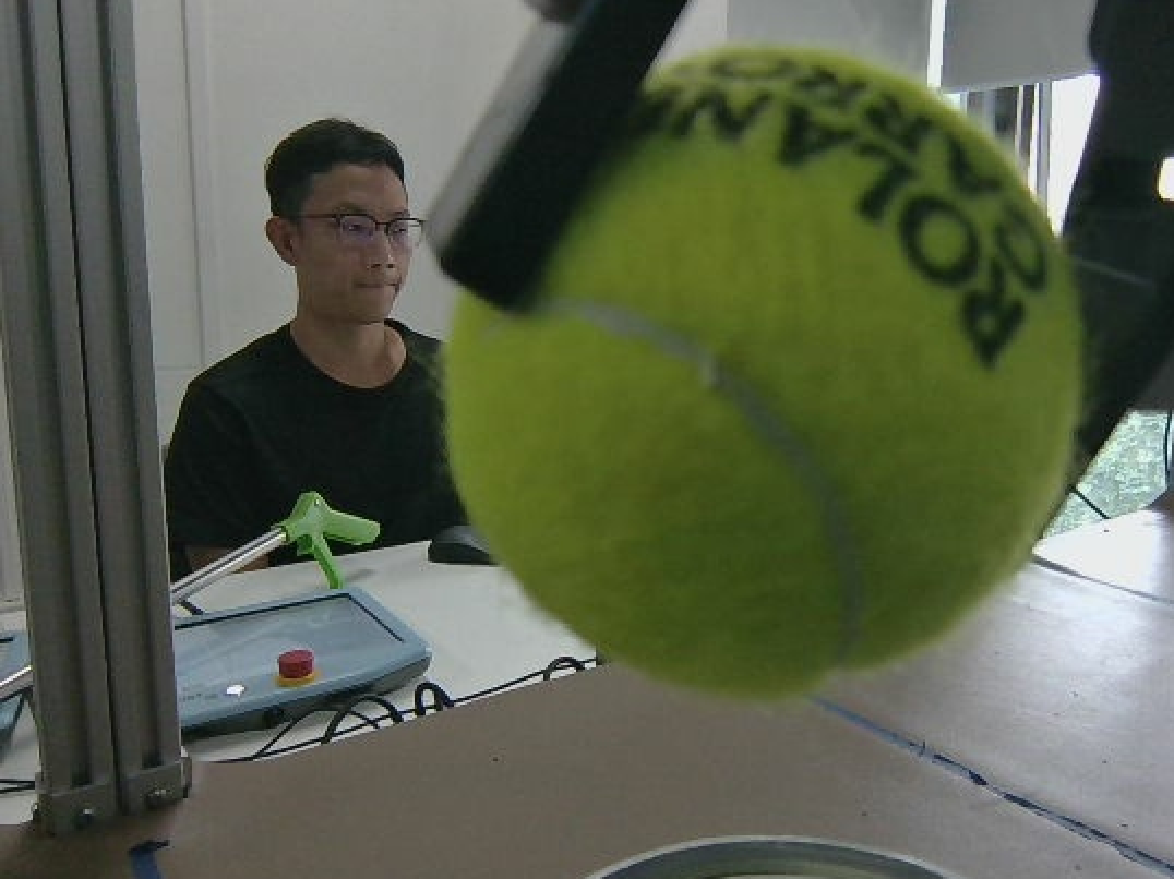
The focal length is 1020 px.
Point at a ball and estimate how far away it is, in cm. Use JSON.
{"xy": [764, 437], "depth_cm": 14.7}
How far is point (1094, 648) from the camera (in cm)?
79.5
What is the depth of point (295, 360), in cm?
138.9
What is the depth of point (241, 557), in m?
1.045
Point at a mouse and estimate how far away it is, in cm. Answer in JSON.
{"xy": [459, 542], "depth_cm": 130.1}
